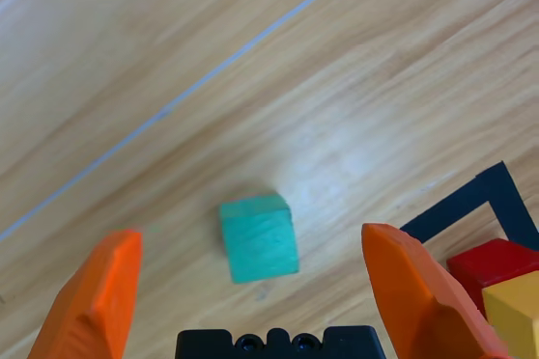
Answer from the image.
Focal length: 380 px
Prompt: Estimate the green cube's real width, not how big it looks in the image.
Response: ~40 mm.

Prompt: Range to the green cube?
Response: ~216 mm.

